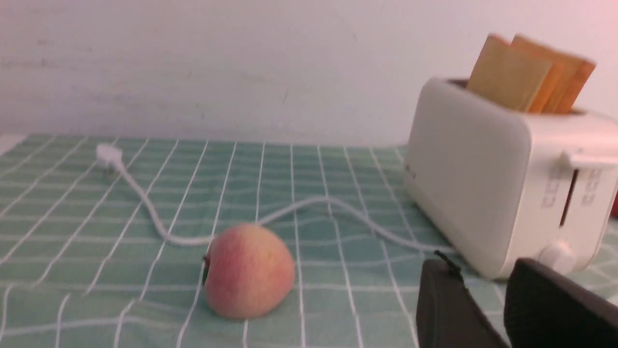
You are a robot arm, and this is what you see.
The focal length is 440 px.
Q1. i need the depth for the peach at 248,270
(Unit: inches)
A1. 13.2 in

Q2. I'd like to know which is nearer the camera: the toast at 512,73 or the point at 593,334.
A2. the point at 593,334

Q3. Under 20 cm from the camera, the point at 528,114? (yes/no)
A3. no

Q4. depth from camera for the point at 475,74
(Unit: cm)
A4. 50.2 cm

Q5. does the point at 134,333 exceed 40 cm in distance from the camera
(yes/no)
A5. no

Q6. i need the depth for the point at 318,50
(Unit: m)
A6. 0.723 m

